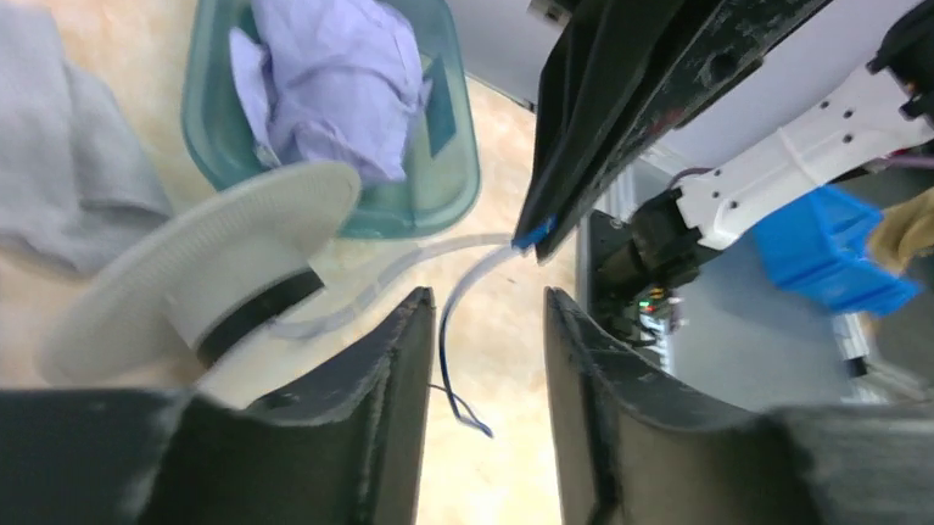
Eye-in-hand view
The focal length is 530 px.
**Question:** Determine whether the grey towel near (65, 199) is within 200mm of the end-effector fingertips. Return a boolean.
**Answer:** false

